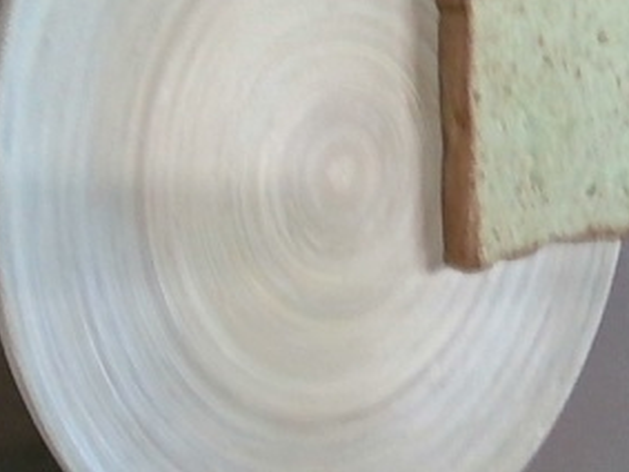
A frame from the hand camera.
1. depth of the point at [276, 332]
Reply in plain English.
Approximately 31.3 centimeters.
2. Is distance camera to the point at [456, 323] smaller than 16 centimeters? Answer yes or no.
No
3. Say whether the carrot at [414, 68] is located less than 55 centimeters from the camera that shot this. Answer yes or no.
This image doesn't seem to have a carrot in it.
4. Give the pixel coordinates of the plate.
[254, 228]
